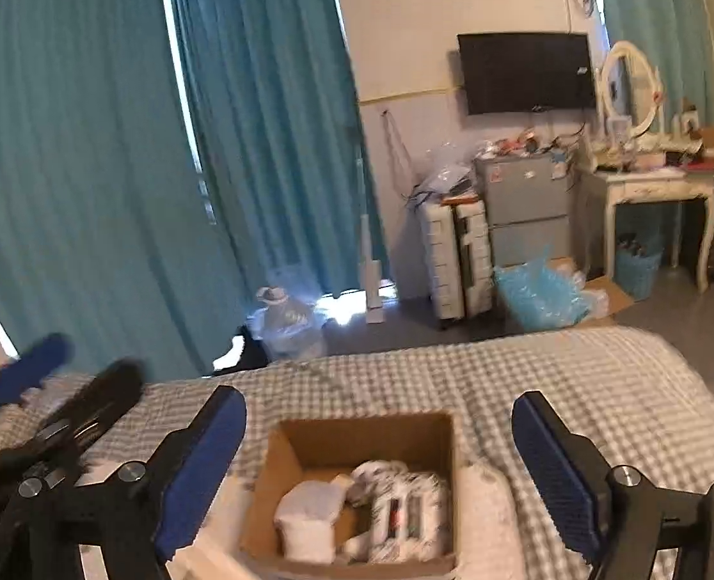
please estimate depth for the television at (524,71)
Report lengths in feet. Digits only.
5.3
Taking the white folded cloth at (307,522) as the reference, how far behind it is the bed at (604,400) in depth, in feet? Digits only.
0.3
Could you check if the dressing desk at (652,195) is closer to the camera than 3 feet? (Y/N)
N
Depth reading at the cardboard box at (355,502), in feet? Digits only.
1.5
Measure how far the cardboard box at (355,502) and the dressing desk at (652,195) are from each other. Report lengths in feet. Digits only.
6.1
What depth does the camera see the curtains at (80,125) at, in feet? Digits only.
3.7
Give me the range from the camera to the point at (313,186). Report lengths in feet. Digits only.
6.9
